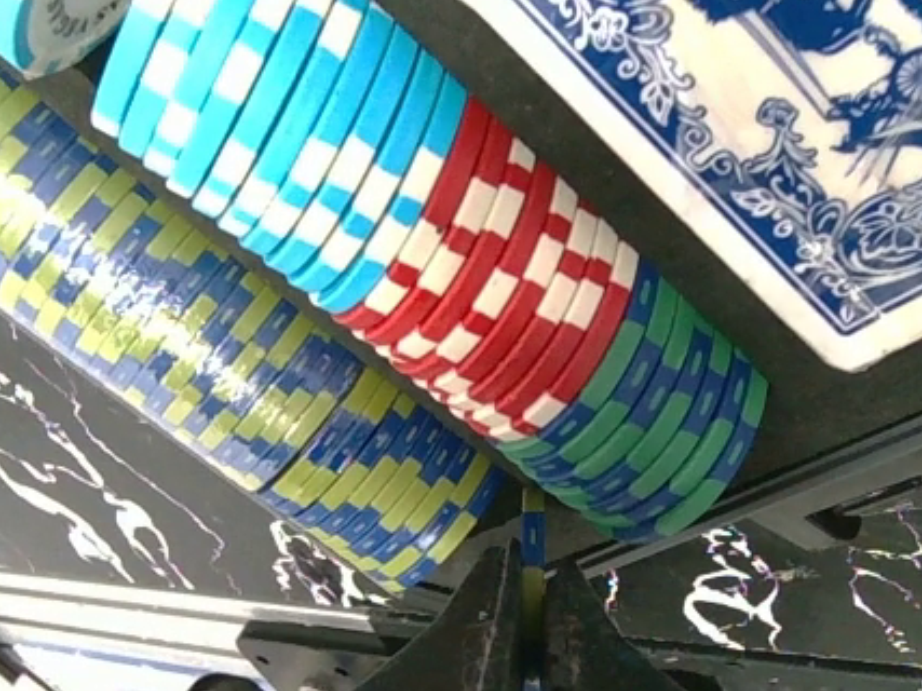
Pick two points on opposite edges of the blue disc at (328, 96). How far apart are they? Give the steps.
True size ≈ 3.2 cm
Edge pixels: (250, 249), (375, 5)
Apparent size = √((375 - 250)² + (249 - 5)²) = 274 px
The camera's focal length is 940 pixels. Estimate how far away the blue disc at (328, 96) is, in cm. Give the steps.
Depth = focal length · true size / apparent size = 940 · 3.2 / 274 = 11.0 cm
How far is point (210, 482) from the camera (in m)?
0.300
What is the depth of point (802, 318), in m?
0.107
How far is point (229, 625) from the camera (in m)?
0.383
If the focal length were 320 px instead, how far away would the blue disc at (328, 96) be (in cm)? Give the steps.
Depth = focal length · true size / apparent size = 320 · 3.2 / 274 = 3.7 cm
